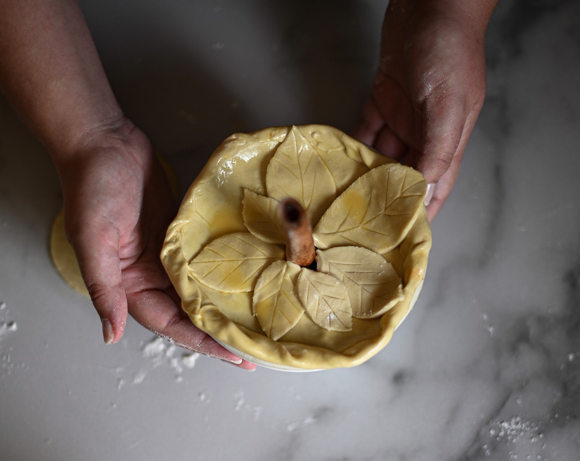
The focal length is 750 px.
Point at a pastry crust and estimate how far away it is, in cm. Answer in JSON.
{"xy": [228, 217], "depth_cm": 52.9}
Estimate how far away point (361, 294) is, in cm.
49.7
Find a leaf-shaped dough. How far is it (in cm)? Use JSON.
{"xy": [374, 210], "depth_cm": 51.4}
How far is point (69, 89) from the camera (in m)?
0.591
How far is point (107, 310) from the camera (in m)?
0.522
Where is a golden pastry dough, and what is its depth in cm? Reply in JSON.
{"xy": [337, 222], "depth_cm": 51.5}
